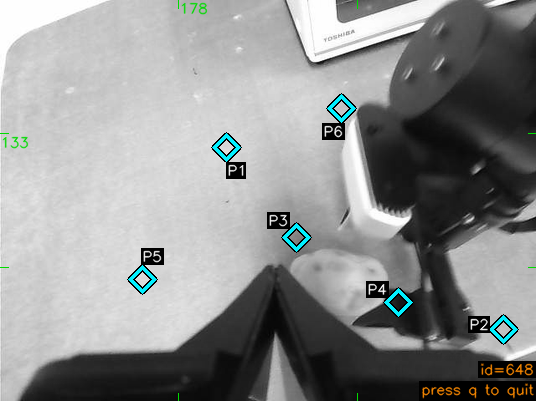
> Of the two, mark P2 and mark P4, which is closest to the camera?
The nearer to the camera, of mark P2 and mark P4, is mark P4.
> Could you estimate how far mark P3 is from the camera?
The depth of mark P3 is 43.0 centimeters.
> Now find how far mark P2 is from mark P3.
Taking depth into account, mark P3 and mark P2 are 21.5 centimeters apart.
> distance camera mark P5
Mark P5 is at a depth of 44.6 centimeters.
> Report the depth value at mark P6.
The distance from the camera to mark P6 is 50.0 centimeters.
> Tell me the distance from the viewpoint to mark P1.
The estimated depth of mark P1 from the camera is 50.9 centimeters.
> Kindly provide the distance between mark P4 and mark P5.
distance from mark P4 to mark P5 is roughly 30.1 centimeters
